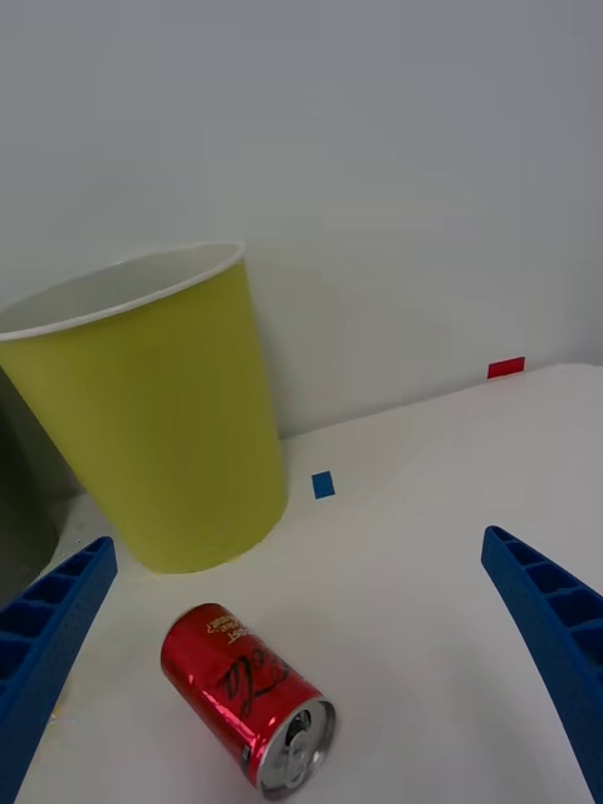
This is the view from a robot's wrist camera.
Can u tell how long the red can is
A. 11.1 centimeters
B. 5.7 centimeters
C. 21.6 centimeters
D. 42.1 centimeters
A
